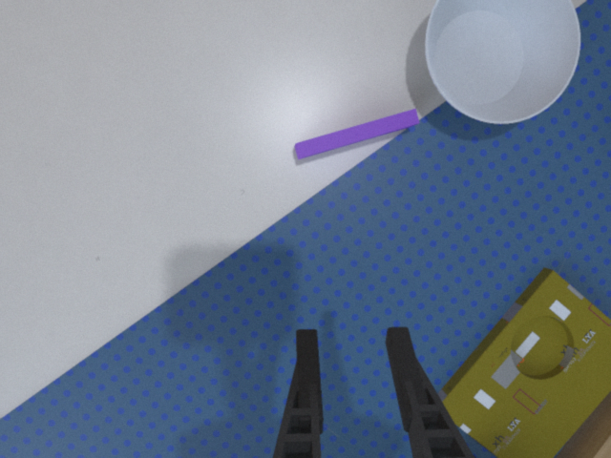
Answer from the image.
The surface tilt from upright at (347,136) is 90°.
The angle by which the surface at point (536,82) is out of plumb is 27°.
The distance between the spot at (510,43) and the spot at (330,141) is 5in.
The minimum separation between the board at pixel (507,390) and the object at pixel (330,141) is 5in.
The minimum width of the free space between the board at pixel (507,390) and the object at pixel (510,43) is 4in.
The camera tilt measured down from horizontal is 83°.
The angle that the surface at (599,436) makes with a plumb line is 0°.
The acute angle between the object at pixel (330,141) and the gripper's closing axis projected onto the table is 15°.
